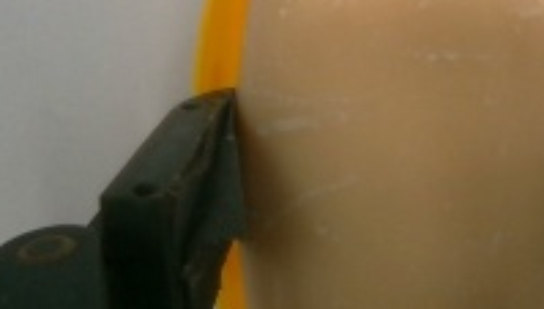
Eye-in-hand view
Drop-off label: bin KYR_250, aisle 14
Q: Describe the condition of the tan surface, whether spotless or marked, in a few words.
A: Marked with pale scuffs
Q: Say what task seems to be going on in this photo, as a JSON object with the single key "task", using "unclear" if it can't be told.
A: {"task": "unclear"}
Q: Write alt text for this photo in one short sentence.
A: A dark gripper finger in front of a scuffed tan surface with a yellow-orange edge.
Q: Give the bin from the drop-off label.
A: KYR_250
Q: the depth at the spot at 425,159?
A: 7.2 cm.
